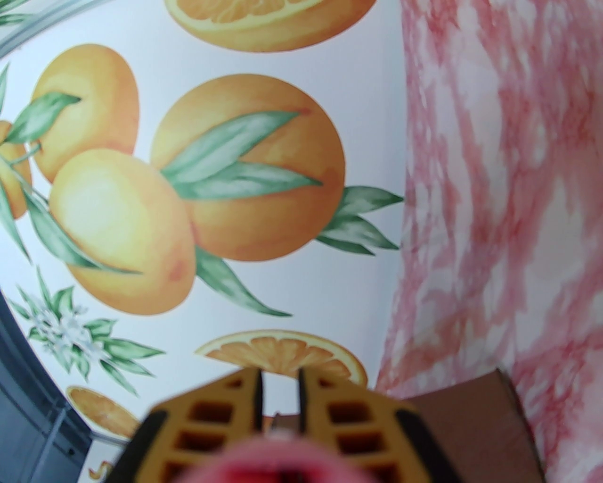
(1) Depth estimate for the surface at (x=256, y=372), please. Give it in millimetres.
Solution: 81 millimetres
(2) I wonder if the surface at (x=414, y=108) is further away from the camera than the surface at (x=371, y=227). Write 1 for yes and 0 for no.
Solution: 0
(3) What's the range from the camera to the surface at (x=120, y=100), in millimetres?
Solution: 374 millimetres
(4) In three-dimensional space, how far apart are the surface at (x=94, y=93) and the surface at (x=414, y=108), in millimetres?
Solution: 440 millimetres
